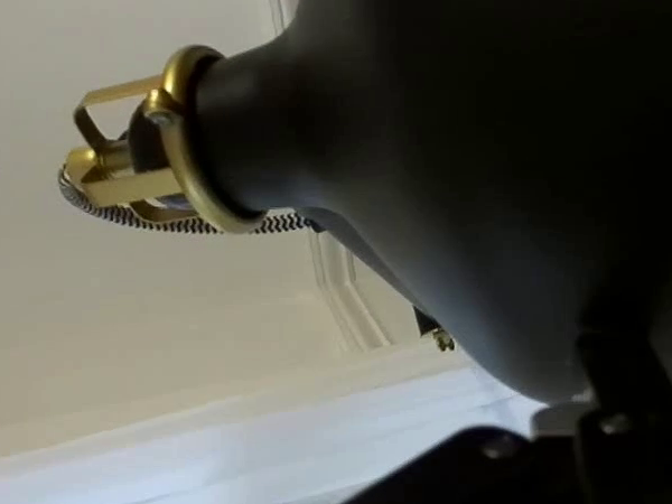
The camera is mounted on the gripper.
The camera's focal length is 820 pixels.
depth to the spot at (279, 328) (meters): 1.6
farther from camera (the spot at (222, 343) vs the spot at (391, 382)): spot at (222, 343)
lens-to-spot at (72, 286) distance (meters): 1.7
